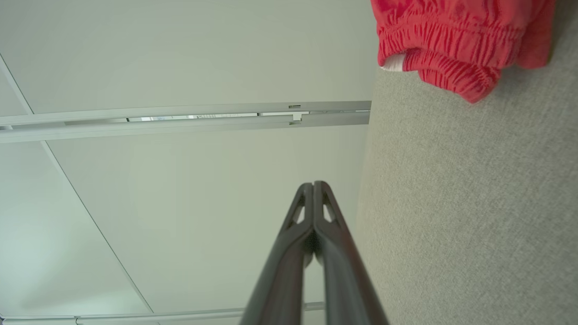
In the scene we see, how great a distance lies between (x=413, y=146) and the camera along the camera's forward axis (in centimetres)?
25.4

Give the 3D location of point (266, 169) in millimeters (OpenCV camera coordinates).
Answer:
(-70, 24, 850)

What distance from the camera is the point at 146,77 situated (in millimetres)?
697

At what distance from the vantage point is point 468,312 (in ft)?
0.589

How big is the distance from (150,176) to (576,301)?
0.935m

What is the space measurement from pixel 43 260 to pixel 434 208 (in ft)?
4.576

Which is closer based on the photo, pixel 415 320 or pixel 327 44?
pixel 415 320

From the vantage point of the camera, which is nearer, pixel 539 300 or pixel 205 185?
pixel 539 300

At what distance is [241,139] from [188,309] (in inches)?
39.29

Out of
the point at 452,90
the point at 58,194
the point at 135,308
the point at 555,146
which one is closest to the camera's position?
the point at 555,146

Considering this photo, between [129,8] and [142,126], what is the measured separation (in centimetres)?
28.9

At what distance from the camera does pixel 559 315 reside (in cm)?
11.5

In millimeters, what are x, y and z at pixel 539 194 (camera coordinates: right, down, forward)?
(132, 17, 124)

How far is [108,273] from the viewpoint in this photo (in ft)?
3.537

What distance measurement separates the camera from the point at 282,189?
897 mm

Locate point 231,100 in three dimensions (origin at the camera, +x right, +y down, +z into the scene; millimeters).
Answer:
(-156, -172, 737)

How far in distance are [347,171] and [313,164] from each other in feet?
0.399

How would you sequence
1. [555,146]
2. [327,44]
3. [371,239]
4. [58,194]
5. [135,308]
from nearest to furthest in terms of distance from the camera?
[555,146] → [371,239] → [327,44] → [58,194] → [135,308]

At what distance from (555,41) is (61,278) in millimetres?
1545

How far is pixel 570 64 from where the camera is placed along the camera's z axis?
10.6 cm

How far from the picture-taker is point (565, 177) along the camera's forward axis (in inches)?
4.36

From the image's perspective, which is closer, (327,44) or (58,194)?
(327,44)

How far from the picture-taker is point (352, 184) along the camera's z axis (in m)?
0.895
